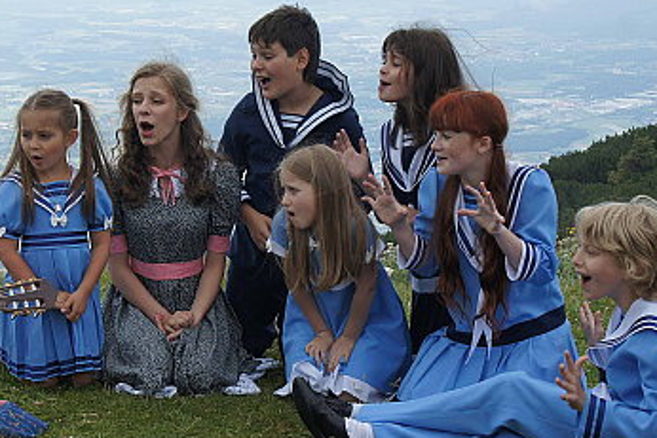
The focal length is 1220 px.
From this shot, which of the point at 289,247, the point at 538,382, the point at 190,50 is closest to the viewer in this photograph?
the point at 538,382

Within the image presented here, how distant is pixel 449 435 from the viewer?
642cm

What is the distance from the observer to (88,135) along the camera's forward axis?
25.6ft

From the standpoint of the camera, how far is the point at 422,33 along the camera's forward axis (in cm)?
755

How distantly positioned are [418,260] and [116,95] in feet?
7.84

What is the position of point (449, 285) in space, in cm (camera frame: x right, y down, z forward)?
(69, 38, 713)

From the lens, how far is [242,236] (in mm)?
8567

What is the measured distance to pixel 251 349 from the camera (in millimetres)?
8638

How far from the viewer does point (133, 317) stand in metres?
8.01

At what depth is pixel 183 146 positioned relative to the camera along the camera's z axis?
8092 millimetres

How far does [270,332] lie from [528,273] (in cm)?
255

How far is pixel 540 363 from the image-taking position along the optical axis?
688 cm

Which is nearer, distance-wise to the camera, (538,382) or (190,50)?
(538,382)

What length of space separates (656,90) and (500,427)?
240ft

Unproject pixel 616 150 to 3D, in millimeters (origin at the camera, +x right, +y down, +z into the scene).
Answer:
(8008, -1914, 34951)

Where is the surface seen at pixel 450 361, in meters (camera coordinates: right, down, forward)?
(0.70, 0.82, 7.10)

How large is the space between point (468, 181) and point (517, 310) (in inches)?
30.5

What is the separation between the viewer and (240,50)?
7496 centimetres

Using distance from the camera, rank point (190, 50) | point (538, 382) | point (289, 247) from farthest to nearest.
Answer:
point (190, 50) > point (289, 247) > point (538, 382)

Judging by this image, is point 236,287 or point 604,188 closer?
point 236,287

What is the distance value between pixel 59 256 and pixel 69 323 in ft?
1.44

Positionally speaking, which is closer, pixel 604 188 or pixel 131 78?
pixel 131 78

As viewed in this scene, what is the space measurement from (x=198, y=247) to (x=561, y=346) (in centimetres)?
250
